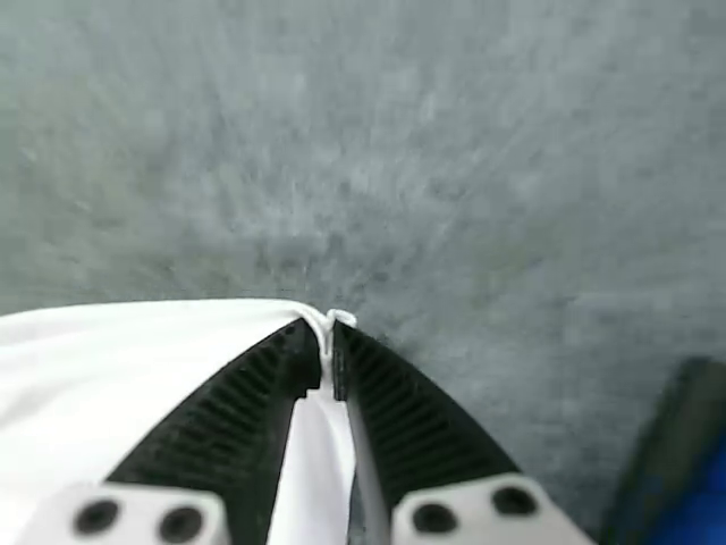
In terms of distance to the camera, between the spot at column 632, row 107 and the spot at column 433, row 458 the larger belongs to the spot at column 632, row 107.
From the lens, the spot at column 709, row 60 is about 0.13m away.
The distance from the camera to the spot at column 18, row 161 is 0.14m.
From the lens, the spot at column 286, row 276 is about 0.15m away.
The spot at column 709, row 60 and the spot at column 632, row 107 are 0.02m apart.
The distance between the lens and the spot at column 495, row 362 is 0.15m.
